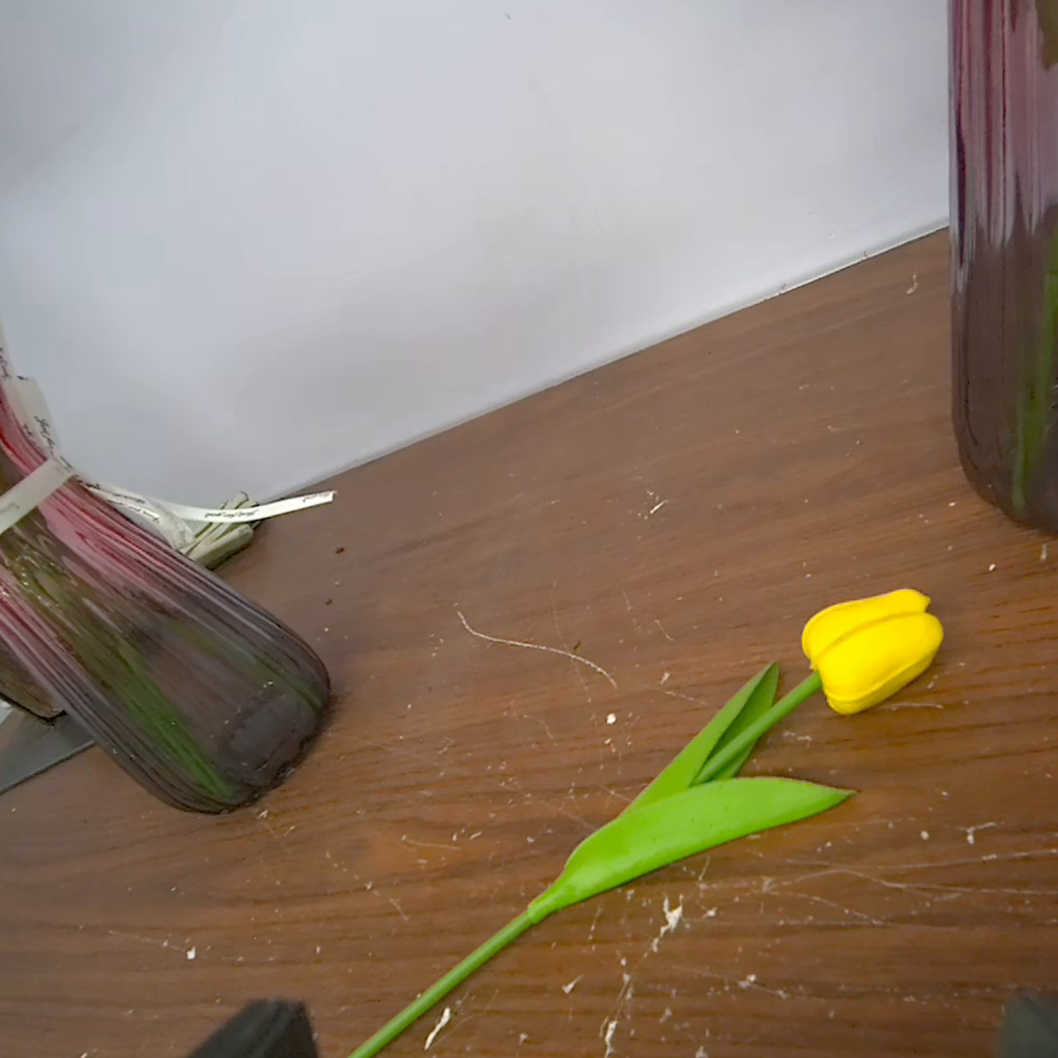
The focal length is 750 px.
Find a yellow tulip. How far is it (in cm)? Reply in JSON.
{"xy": [873, 640], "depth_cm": 24.9}
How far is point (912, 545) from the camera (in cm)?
30.6
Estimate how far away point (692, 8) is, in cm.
43.6
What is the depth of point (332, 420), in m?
0.70
